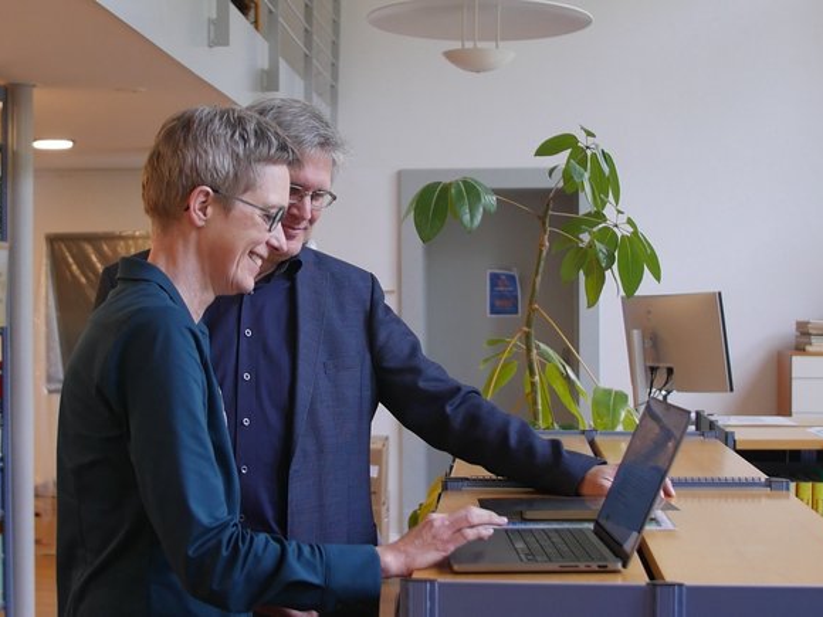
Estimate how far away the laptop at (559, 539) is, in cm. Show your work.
Endpoints: (469, 573), (682, 407)
Actual span ≈ 34.8 cm
Span in pixels = √((682 - 469)² + (573 - 407)²) = 270 px
Focal length ≈ 1330 px
Depth = focal length · actual span / span in pixels = 1330 · 34.8 / 270 = 171.4 cm
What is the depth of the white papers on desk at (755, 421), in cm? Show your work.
Endpoints: (715, 421), (794, 421)
Actual span ≈ 25.3 cm
Span in pixels = 794 - 715 = 79 px
Depth = focal length · actual span / span in pixels = 1330 · 25.3 / 79 = 425.9 cm
